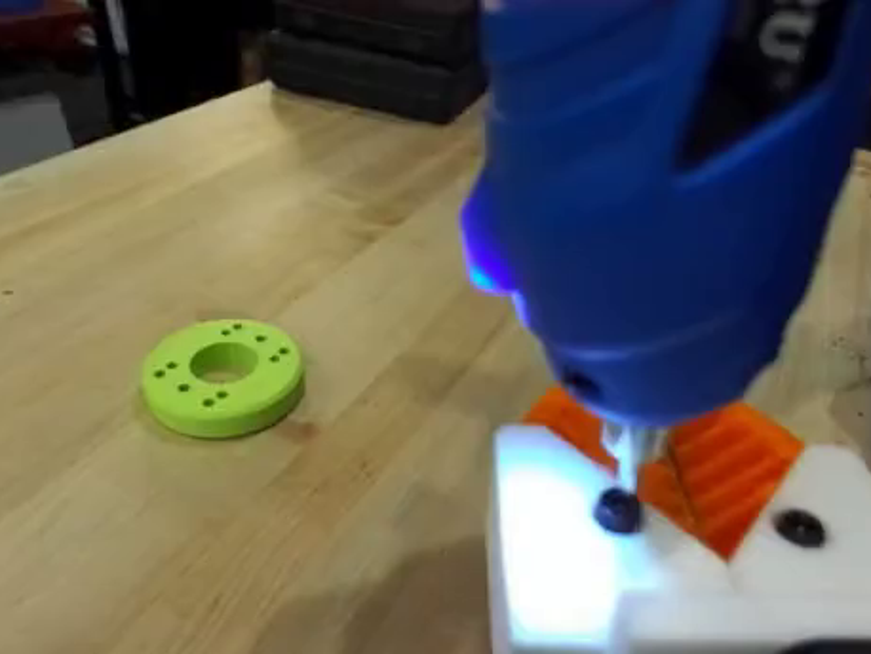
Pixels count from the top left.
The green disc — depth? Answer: 41.5 cm
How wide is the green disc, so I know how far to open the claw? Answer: 8.7 cm
